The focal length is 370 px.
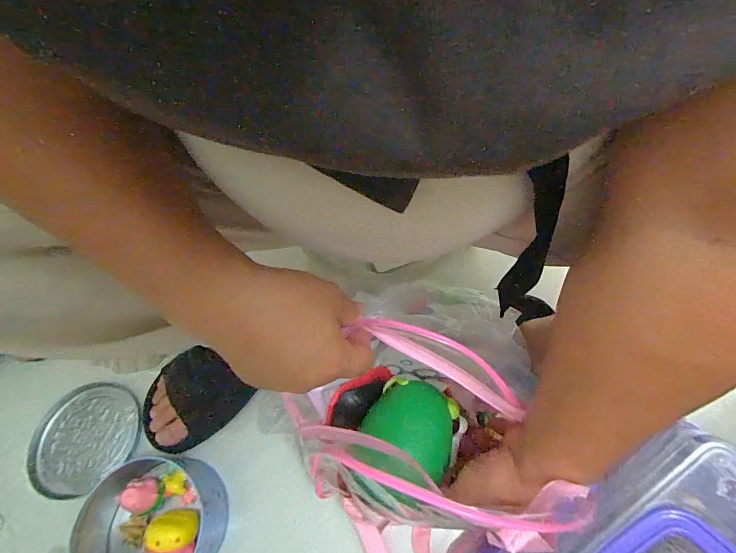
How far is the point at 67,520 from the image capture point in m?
0.45

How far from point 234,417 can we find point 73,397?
243 mm

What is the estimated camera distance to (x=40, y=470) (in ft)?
1.52

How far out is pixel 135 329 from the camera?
0.30 metres

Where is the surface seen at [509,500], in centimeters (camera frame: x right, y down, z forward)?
(10.1, 16.0, 26.6)

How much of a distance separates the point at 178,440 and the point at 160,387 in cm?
7.2

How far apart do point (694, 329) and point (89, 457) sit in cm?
61.7

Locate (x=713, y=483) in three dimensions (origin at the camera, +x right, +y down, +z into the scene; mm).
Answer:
(252, 151, 270)

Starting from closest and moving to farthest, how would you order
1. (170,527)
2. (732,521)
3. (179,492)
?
(732,521)
(170,527)
(179,492)

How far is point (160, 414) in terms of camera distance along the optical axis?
0.47 metres

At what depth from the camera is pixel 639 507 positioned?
0.28 m

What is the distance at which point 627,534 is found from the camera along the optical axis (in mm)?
278

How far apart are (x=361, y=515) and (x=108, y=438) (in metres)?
0.34

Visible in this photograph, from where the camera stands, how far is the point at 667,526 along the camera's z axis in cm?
27.6

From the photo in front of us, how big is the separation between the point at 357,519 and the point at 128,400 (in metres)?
0.34

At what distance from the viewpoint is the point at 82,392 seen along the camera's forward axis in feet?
1.70

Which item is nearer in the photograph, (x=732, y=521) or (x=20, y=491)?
(x=732, y=521)

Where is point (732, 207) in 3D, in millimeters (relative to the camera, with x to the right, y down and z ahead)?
(138, -26, 141)

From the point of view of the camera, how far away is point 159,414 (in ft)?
1.52

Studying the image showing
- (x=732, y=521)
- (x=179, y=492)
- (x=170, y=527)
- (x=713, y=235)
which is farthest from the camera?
(x=179, y=492)

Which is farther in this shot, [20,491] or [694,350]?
[20,491]

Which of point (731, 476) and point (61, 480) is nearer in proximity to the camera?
point (731, 476)

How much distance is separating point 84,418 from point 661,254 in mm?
641
